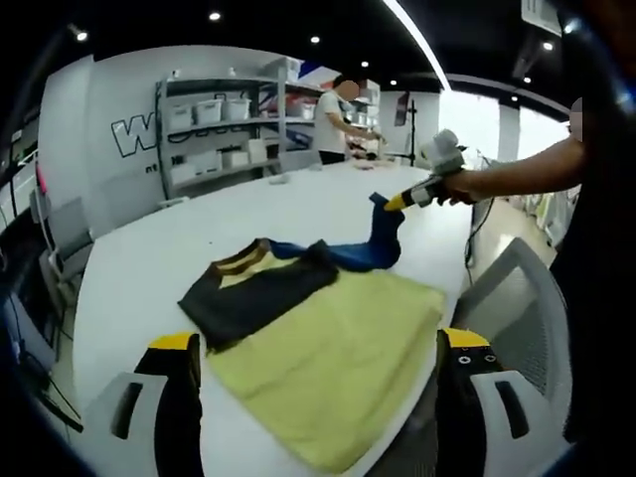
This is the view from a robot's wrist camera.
Farther one, point (463,142) or the person at (338,119)?
Answer:
point (463,142)
Compute the depth difference, the white table at (149,268) minus point (321,400). In meters, please.
Answer:
0.222 m
depth from camera for the blue sleeve at (373,243)
In meters, please.
Answer:
0.473 m
Estimate depth: the yellow garment at (333,358). In meters, please.
Answer:
0.251 m
the depth at point (413,111)? In meters, please.
Answer:
1.811 m
